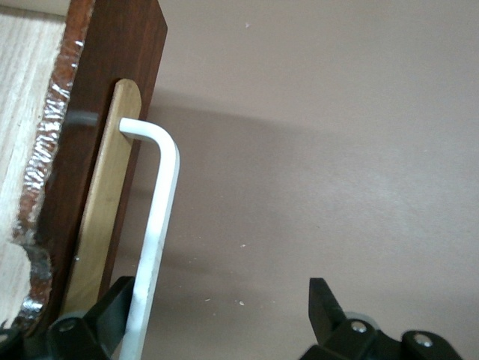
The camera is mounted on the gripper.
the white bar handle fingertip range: 10 cm.
